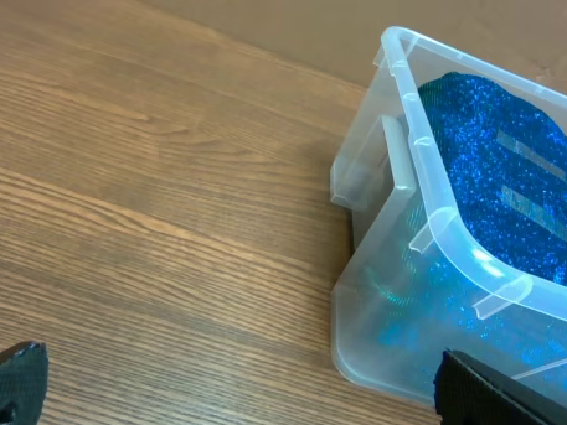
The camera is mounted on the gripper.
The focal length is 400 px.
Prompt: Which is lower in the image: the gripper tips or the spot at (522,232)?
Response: the gripper tips

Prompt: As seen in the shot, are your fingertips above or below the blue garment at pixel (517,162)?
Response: below

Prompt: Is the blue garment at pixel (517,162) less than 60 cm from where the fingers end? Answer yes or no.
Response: yes

